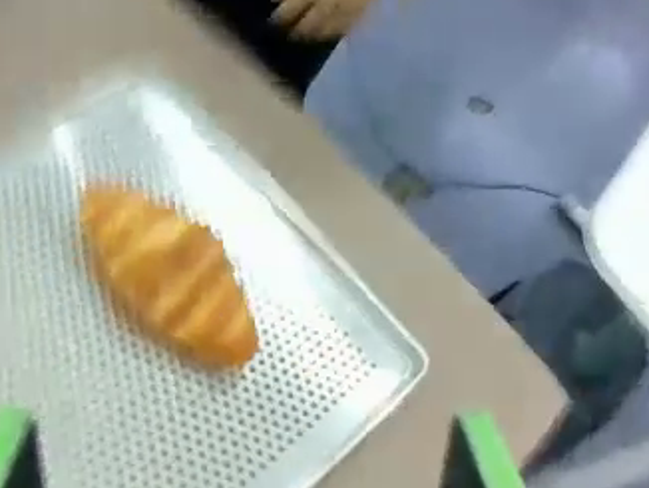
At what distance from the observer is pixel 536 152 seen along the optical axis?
6.669ft

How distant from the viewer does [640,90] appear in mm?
2431

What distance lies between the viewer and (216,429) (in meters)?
0.416

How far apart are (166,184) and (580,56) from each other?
2250 mm

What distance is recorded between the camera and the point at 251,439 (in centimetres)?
42.0

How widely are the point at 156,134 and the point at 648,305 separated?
445 mm

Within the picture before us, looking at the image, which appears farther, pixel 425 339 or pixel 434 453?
pixel 425 339

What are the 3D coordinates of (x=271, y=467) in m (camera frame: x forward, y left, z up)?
(0.416, 0.029, -0.133)

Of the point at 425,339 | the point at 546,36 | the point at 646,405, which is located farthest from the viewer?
the point at 546,36

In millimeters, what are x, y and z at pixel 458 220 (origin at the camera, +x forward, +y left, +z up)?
(1795, -339, 59)

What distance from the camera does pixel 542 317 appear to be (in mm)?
1176

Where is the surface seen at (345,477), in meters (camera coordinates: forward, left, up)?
(0.432, -0.015, -0.144)

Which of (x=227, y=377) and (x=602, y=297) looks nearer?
(x=227, y=377)

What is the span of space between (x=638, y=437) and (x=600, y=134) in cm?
100.3

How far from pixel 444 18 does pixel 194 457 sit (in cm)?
206.0

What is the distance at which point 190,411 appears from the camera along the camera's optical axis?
0.416 meters

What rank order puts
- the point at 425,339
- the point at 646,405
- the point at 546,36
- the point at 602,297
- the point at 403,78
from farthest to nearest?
the point at 546,36 → the point at 403,78 → the point at 646,405 → the point at 602,297 → the point at 425,339

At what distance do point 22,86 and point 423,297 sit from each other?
1.090 feet

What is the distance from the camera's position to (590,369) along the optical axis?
44.50 inches

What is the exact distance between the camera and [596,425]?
3.630ft

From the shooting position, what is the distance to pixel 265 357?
17.78 inches

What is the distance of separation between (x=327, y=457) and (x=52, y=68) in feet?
1.128

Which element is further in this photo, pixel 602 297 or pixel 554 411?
pixel 602 297
